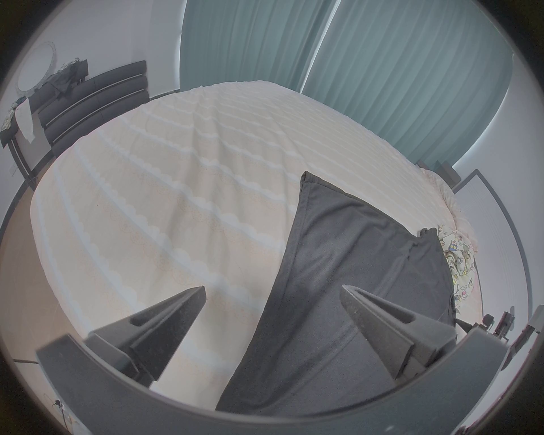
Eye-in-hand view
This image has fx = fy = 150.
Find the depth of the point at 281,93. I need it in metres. About 0.726 m
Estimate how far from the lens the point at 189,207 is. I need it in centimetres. About 19.1 cm
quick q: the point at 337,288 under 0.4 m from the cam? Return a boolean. True
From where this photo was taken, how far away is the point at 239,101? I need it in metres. About 0.466 m
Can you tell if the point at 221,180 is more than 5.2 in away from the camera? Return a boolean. True
